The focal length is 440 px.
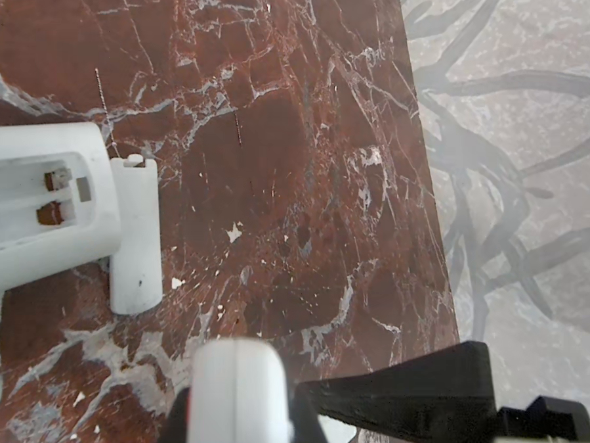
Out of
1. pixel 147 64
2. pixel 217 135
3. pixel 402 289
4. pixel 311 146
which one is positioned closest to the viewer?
pixel 147 64

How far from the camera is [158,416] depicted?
0.634 ft

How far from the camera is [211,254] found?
0.23 m

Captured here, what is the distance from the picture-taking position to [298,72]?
33.7 cm

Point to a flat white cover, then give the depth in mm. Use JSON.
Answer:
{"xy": [134, 239], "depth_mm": 183}

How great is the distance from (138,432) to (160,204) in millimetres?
89

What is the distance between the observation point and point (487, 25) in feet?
2.05

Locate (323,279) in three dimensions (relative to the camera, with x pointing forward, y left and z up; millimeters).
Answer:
(327, -19, -37)

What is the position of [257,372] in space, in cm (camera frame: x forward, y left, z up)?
(7.2, 0.6, -2.2)

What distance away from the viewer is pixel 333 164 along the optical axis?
0.36 meters

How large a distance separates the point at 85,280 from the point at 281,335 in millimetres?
135

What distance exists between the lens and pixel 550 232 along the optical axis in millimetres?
600

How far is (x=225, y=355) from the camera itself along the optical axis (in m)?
0.07

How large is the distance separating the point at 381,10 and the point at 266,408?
1.796 feet

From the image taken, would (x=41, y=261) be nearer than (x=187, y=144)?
Yes

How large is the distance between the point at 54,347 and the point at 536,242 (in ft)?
1.96

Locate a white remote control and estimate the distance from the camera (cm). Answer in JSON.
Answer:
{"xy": [238, 382], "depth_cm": 7.0}

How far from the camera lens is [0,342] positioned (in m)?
0.14

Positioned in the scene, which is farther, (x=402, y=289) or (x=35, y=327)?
(x=402, y=289)
